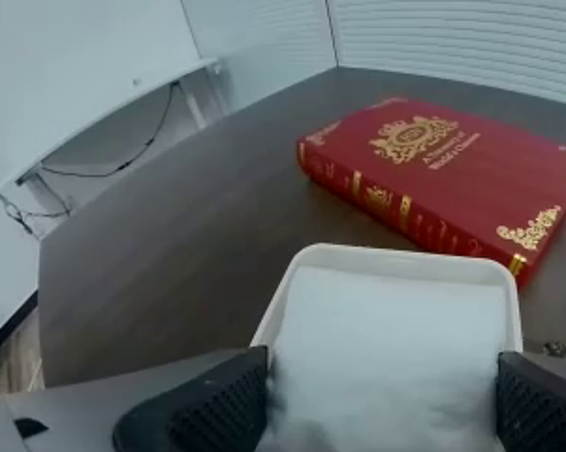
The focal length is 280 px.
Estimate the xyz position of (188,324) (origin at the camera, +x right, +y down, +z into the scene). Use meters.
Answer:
(-0.084, 0.084, 0.251)

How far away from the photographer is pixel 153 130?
1.609m

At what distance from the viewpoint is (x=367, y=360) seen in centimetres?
8.5

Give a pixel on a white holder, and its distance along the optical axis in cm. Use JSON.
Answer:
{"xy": [397, 260], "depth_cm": 14.7}

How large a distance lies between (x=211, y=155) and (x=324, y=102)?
23.6 centimetres

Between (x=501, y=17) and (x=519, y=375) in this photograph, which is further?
(x=501, y=17)

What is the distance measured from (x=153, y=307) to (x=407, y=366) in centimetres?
26.2

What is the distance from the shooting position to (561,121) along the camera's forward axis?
0.279 metres

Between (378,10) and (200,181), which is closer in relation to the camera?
(200,181)

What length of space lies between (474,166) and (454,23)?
1.757 feet

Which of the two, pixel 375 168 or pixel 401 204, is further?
pixel 375 168

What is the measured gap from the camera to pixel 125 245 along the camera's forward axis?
0.378m

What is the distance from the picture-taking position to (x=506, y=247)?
0.455 ft

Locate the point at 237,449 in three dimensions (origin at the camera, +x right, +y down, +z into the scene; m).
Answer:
(-0.017, 0.063, 0.074)

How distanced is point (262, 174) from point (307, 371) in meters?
0.327

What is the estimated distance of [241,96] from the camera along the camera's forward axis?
149.7 centimetres

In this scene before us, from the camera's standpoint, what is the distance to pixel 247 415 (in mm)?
81

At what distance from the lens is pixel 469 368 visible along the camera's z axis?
0.072m
